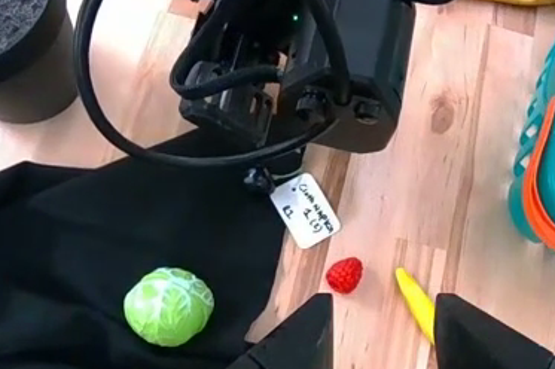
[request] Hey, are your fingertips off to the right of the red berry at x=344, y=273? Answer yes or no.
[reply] Yes.
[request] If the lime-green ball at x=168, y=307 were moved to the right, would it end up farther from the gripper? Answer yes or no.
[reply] No.
